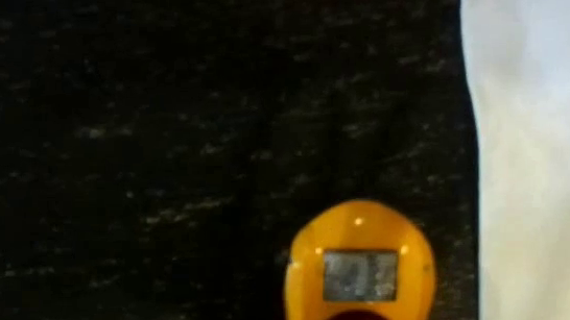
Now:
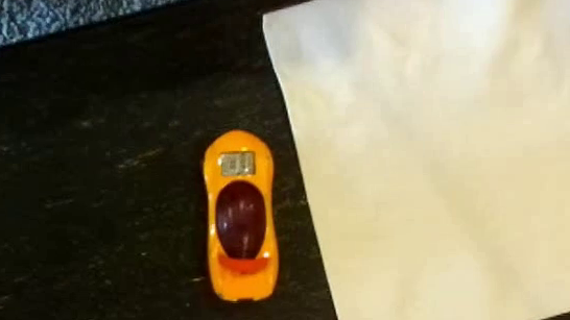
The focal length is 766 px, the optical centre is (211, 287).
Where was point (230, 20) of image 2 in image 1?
out of view
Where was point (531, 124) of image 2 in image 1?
out of view
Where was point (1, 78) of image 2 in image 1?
out of view
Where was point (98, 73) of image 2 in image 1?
[132, 40]
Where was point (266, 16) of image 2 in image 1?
out of view
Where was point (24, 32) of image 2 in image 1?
out of view
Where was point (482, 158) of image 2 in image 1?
out of view
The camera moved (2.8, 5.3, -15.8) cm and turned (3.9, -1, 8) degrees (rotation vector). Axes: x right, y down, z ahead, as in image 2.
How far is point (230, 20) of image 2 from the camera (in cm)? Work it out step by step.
Same point in image 1: out of view, so can't triangulate
Depth ≈ 33.4 cm
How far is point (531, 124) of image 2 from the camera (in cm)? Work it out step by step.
Same point in image 1: out of view, so can't triangulate
Depth ≈ 34.3 cm
